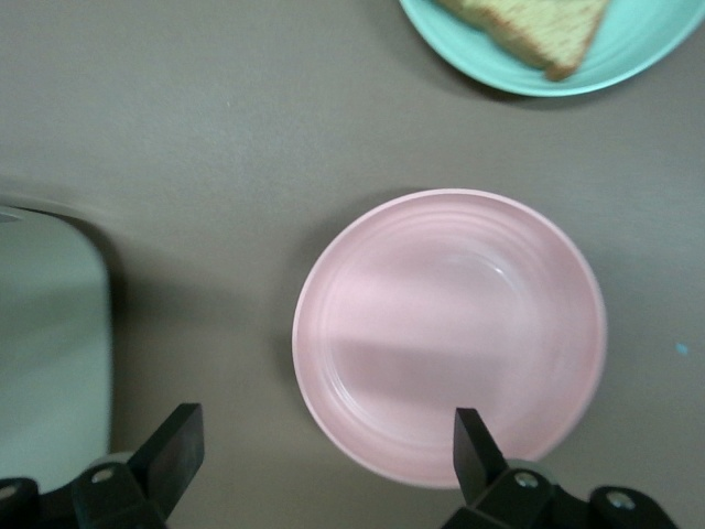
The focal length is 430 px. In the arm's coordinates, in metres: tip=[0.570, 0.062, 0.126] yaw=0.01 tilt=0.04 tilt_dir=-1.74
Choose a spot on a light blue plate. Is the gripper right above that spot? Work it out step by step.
Light blue plate: pixel (640, 30)
Spot straight below the gripper: (342, 334)
Gap right in the picture ≈ 0.185 m
Gap up in the picture ≈ 0.187 m
Picture right, in the arm's axes = (cos(yaw), sin(yaw)) = (cos(0.01), sin(0.01)) = (1.000, 0.010)
Picture up, in the arm's axes = (-sin(yaw), cos(yaw)) = (-0.010, 1.000)
Move = gap right · picture right + gap up · picture up = 0.185 · (1.000, 0.010) + 0.187 · (-0.010, 1.000) = (0.183, 0.189) m
Goal = tip + move = (0.570, 0.062) + (0.183, 0.189) = (0.753, 0.251) m
Distance to move = √(0.183² + 0.189²) = 0.263 m
Lined up (within 0.02 m)? 0.263 ≥ 0.02, so no
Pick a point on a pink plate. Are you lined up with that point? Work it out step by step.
Pink plate: pixel (452, 300)
Spot straight below the gripper: (342, 334)
Gap right in the picture ≈ 0.075 m
Gap up in the picture ≈ 0.022 m
Picture right, in the arm's axes = (cos(yaw), sin(yaw)) = (cos(0.01), sin(0.01)) = (1.000, 0.010)
Picture up, in the arm's axes = (-sin(yaw), cos(yaw)) = (-0.010, 1.000)
Move = gap right · picture right + gap up · picture up = 0.075 · (1.000, 0.010) + 0.022 · (-0.010, 1.000) = (0.075, 0.023) m
Goal = tip + move = (0.570, 0.062) + (0.075, 0.023) = (0.645, 0.085) m
Distance to move = √(0.075² + 0.023²) = 0.078 m
Lined up (within 0.02 m)? 0.078 ≥ 0.02, so no
